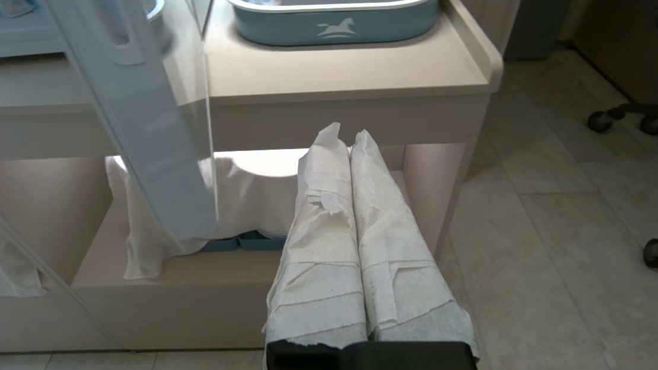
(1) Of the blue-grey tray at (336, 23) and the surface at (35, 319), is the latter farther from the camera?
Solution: yes
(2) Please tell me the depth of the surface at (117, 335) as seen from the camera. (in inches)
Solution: approximately 41.5in
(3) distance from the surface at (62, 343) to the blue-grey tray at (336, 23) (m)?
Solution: approximately 1.175m
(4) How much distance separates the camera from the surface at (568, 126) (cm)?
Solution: approximately 180.3cm
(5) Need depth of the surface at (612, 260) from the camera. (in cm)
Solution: approximately 136.4cm
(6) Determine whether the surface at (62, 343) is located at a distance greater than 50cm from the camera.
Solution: yes
